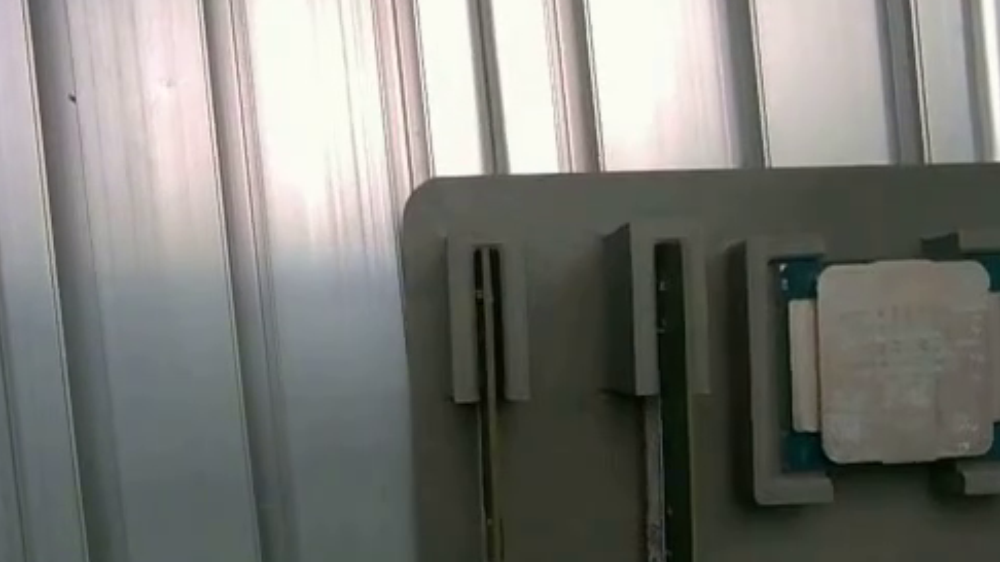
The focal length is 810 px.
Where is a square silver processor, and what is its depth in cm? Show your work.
Pixel: (910, 359)
Endpoints: (904, 262), (911, 462)
Span in pixels = sqrt((911 - 904)**2 + (462 - 262)**2) = 200 px
Real span ~ 4.3 cm
Depth = focal length * real span / span in pixels = 810 * 4.3 / 200 = 17.4 cm
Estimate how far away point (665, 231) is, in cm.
16.2
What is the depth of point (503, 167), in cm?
18.9
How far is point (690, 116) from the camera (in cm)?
19.1
